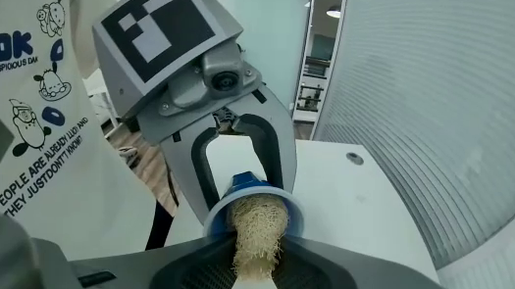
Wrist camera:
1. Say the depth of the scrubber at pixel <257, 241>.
Approx. 6.9 centimeters
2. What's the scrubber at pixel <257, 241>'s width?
Approx. 2.5 centimeters
